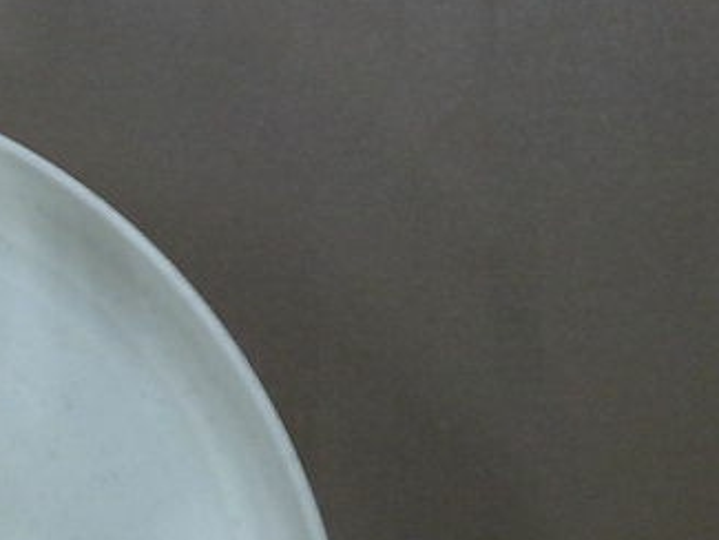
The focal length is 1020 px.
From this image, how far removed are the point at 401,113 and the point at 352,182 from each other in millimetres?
15

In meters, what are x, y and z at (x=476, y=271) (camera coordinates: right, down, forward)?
(0.020, 0.000, 0.180)

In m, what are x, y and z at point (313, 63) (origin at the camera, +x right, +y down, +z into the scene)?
(-0.008, -0.037, 0.180)

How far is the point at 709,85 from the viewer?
0.584 feet

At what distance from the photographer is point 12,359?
0.585ft

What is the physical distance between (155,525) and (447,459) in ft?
0.169

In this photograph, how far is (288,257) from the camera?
0.181 m

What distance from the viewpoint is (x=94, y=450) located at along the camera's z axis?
178 millimetres

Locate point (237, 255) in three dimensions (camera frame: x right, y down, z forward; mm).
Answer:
(-22, -3, 182)

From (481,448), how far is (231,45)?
8.3cm

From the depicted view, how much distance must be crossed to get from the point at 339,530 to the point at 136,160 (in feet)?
0.244

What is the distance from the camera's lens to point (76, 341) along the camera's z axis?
177mm

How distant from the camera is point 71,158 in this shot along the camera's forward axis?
182 millimetres

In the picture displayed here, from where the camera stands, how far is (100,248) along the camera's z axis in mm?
167

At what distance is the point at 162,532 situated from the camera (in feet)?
0.581

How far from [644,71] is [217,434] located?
0.312 ft

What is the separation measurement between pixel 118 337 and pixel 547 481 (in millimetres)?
77

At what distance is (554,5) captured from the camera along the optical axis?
17.8 centimetres
